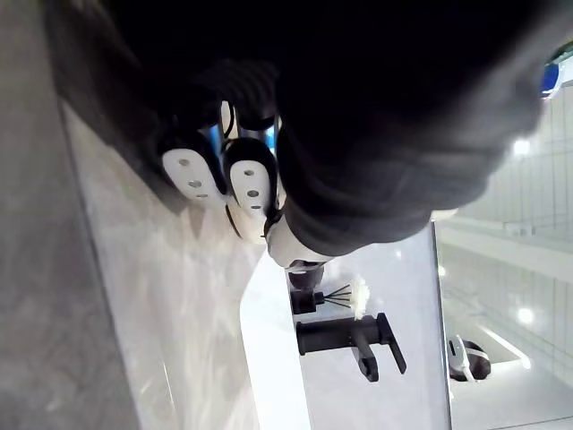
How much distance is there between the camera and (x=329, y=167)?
0.063 m

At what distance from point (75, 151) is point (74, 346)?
50mm

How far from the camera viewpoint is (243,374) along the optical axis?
0.170 metres

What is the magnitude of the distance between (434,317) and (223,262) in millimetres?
554

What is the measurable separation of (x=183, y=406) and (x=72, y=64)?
118mm

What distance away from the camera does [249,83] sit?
0.074 m

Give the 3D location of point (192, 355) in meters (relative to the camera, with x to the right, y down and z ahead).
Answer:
(-0.043, 0.055, 0.118)

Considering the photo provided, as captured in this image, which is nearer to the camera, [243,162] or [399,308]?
[243,162]

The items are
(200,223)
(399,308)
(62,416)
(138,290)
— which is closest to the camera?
(62,416)

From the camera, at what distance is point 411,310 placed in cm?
55.7

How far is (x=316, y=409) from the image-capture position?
0.583 meters

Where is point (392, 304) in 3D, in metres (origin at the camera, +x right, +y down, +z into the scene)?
(0.209, 0.159, 0.555)

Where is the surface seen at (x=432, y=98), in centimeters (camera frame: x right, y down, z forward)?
(2.5, -2.3, 4.7)

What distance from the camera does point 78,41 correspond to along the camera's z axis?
0.071 meters

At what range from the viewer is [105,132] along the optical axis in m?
0.080

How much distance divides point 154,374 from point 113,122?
83 mm

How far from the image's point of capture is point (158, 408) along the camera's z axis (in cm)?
9.0

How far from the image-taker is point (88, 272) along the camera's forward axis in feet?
0.239

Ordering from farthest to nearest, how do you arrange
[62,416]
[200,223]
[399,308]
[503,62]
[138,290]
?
1. [399,308]
2. [200,223]
3. [138,290]
4. [62,416]
5. [503,62]

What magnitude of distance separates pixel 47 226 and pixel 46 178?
0.44 inches

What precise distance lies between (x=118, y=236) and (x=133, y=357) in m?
0.038

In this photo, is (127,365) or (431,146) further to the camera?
(127,365)

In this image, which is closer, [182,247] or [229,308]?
[182,247]
